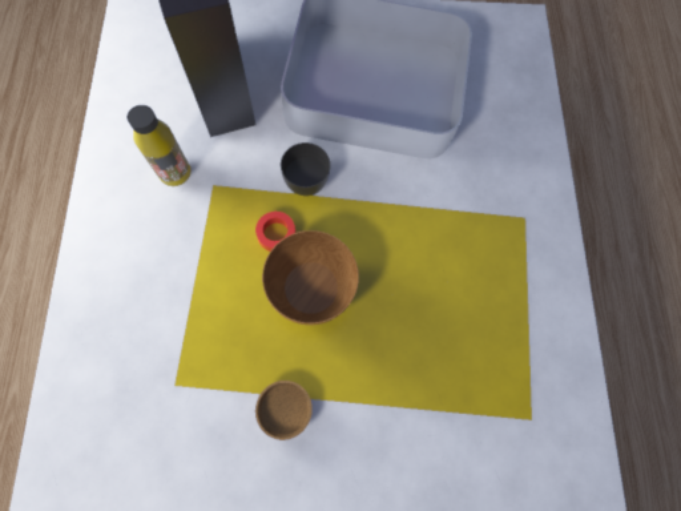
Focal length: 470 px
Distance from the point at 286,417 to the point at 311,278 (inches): 7 inches
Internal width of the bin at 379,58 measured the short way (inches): 8 inches
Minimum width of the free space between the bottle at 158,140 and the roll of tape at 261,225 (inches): 5 inches
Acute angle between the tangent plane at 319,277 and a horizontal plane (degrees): 0°
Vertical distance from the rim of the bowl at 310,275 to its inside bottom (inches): 2 inches
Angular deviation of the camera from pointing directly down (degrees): 18°
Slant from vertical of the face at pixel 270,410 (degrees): 90°
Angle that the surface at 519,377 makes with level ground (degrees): 0°
